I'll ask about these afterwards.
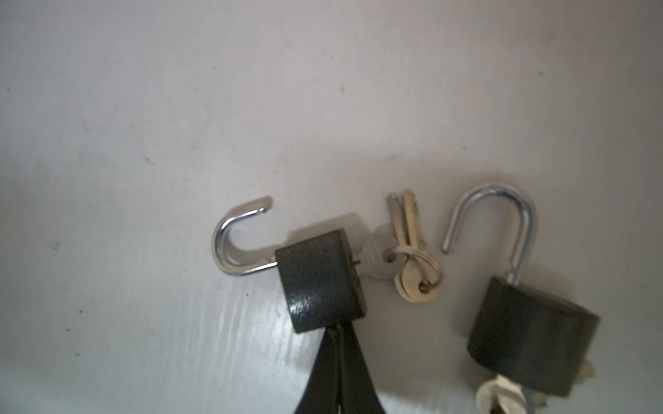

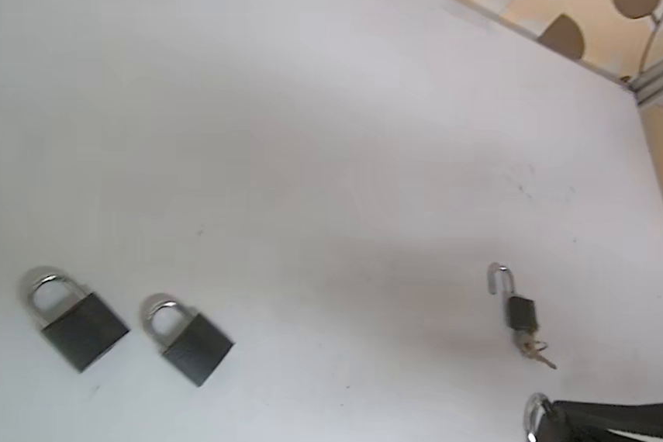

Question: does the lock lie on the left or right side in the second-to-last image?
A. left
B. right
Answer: B.

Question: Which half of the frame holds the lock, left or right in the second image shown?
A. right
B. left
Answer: B.

